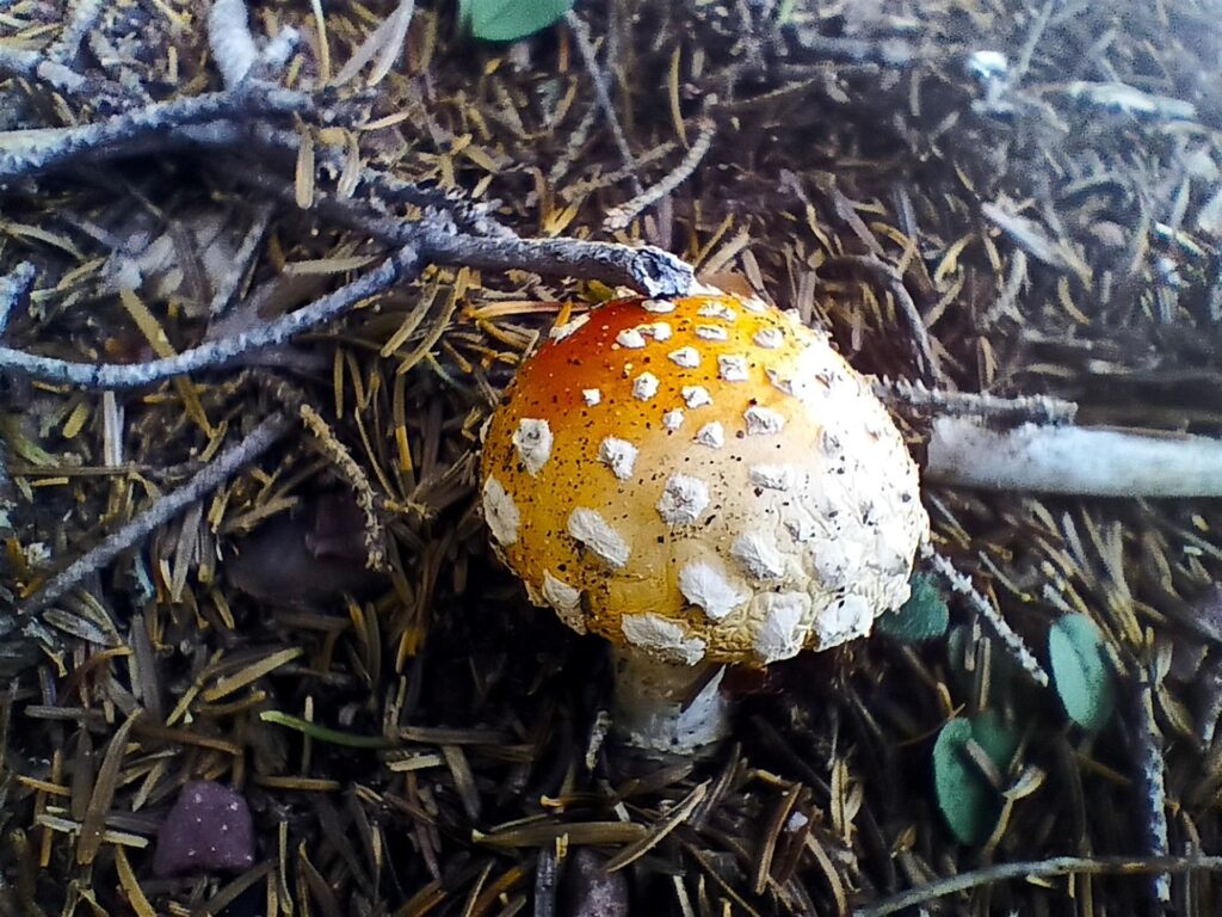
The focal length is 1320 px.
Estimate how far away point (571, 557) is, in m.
0.194
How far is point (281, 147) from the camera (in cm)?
23.2
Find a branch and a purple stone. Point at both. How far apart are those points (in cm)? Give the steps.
Branch: pixel (501, 248), depth: about 21.9 cm
Purple stone: pixel (205, 832), depth: about 21.2 cm
Difference in the image plane: about 10.6 cm
Depth difference = 21.9 - 21.2 = 0.7 cm
Distance = sqrt(difference in the image plane^2 + depth difference^2) = sqrt(10.6^2 + 0.7^2) = 10.6 cm
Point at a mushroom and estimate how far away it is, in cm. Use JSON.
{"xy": [701, 497], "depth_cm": 18.9}
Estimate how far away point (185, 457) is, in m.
0.230
